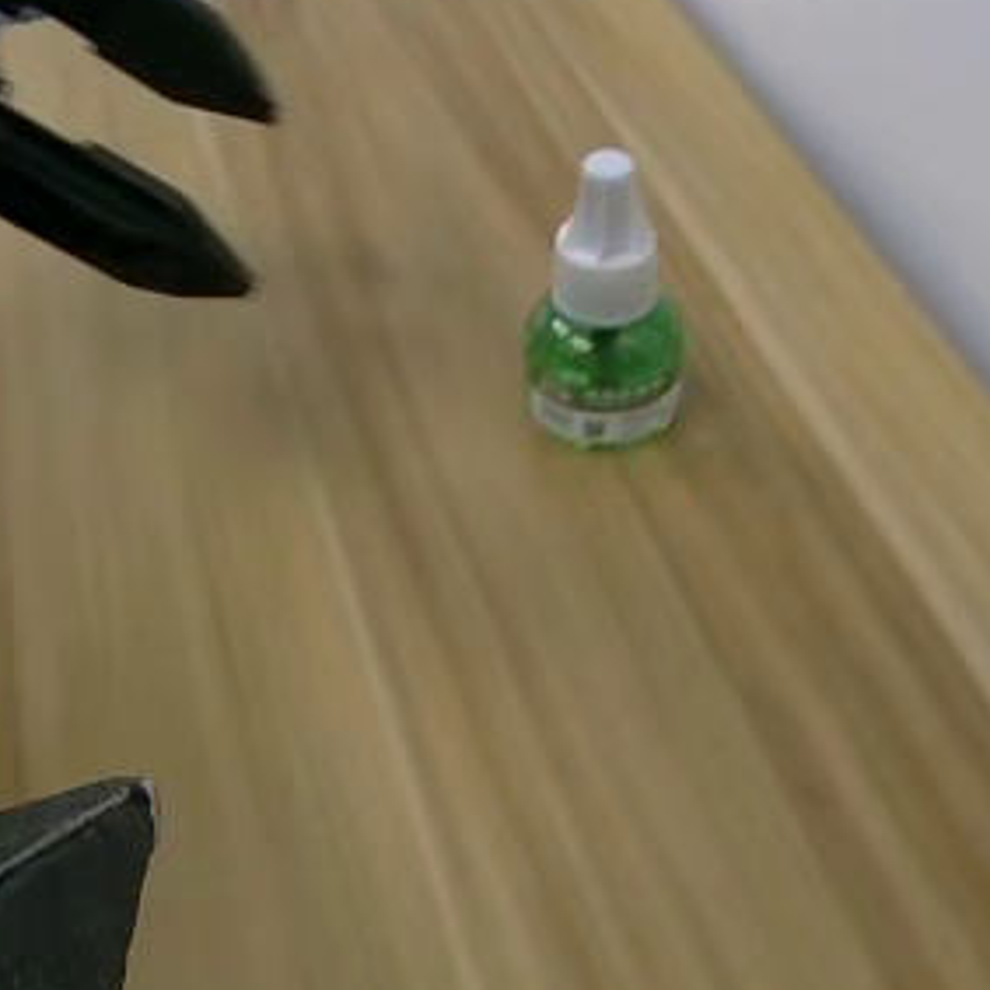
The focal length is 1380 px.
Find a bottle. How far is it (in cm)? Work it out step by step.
Pixel: (606, 344)
Opposite edges: (605, 152), (605, 446)
Apparent size = 446 - 152 = 294 px
Real size ≈ 7.7 cm
Distance = focal length · real size / apparent size = 1380 · 7.7 / 294 = 36.1 cm
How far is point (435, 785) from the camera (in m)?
0.31
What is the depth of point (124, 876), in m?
0.10
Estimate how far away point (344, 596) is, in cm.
34.5
